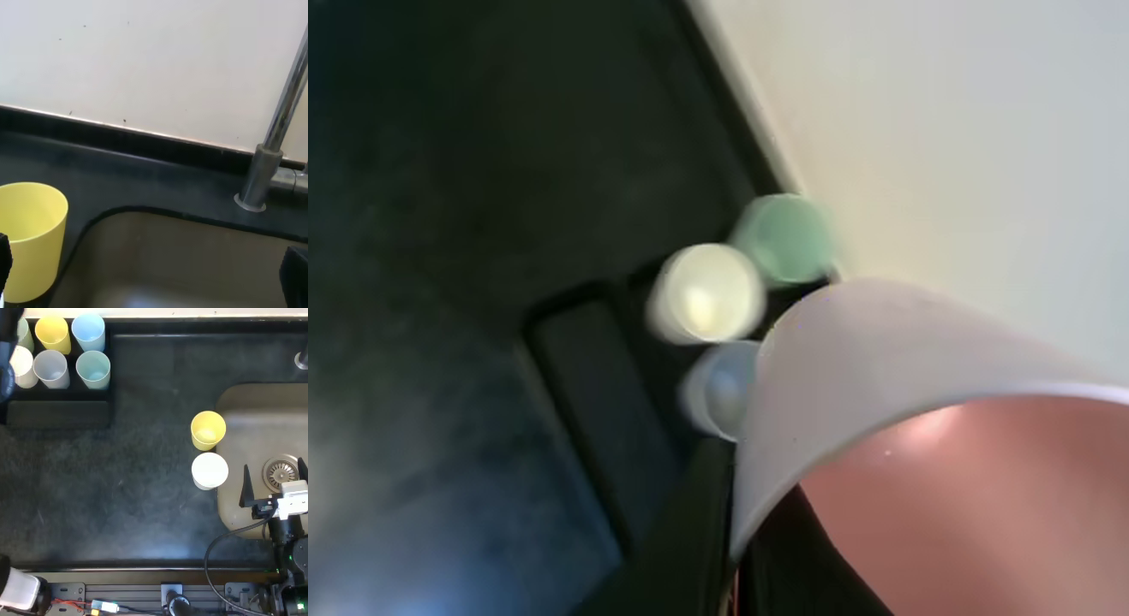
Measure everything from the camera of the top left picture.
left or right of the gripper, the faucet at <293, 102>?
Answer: Confirmed: right.
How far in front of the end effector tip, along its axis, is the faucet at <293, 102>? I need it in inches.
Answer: 11.0 inches from the fingertips.
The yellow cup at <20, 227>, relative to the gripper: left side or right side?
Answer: Left, as far as I can tell.
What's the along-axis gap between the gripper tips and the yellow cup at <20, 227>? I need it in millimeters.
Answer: The yellow cup at <20, 227> is 131 millimeters ahead.
